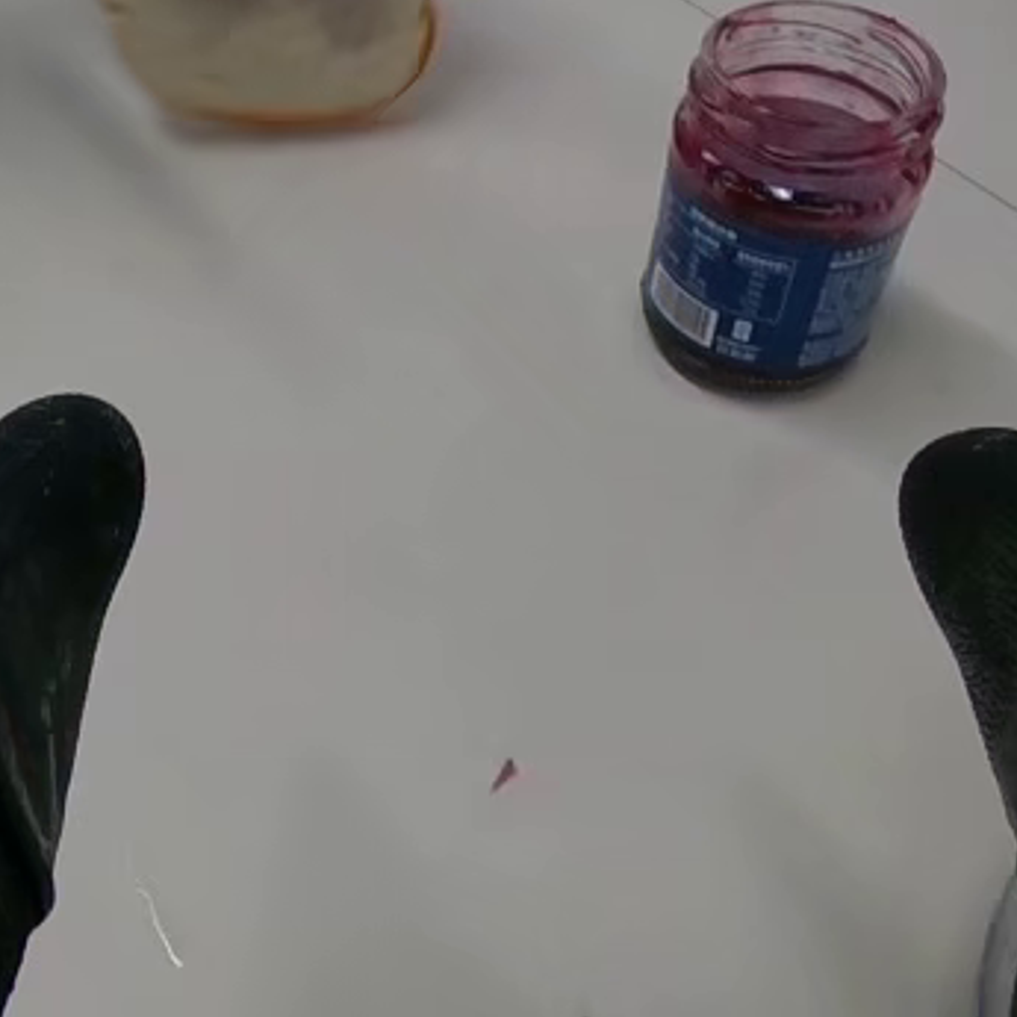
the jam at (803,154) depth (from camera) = 24.8 cm
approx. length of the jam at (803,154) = 9.3 cm
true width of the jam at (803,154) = 5.6 cm
